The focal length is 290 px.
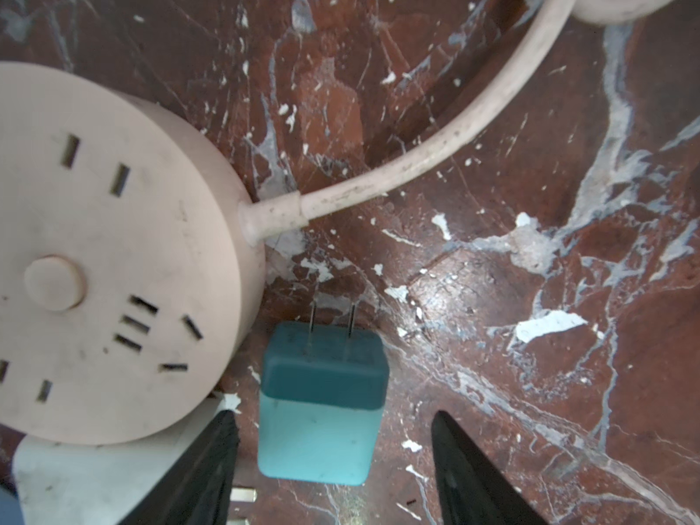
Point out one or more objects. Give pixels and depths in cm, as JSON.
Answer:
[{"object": "round pinkish socket hub", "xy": [69, 254], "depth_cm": 7.6}, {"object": "plug", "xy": [323, 409], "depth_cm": 9.4}, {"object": "white adapter", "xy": [101, 477], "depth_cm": 9.1}]

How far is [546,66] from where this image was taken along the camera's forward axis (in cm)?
9.8

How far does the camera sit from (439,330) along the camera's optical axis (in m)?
0.12

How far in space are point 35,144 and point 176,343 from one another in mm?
58

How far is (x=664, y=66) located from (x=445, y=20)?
0.07 meters

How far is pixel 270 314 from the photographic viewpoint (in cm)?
11.4

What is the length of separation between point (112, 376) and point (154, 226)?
0.05 m

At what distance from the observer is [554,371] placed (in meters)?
0.13

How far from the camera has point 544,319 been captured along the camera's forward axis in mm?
120

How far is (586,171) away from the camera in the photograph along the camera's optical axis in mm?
107

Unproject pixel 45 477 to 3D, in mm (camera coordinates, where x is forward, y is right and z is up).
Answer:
(90, -97, -64)

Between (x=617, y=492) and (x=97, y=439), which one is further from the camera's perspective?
(x=617, y=492)

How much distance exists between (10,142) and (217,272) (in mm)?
57

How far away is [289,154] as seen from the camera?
0.10 metres

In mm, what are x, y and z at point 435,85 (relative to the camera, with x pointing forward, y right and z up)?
(97, 28, 54)

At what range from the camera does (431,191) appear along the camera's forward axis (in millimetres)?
106

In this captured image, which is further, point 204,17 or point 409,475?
point 409,475

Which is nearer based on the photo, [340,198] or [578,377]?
[340,198]
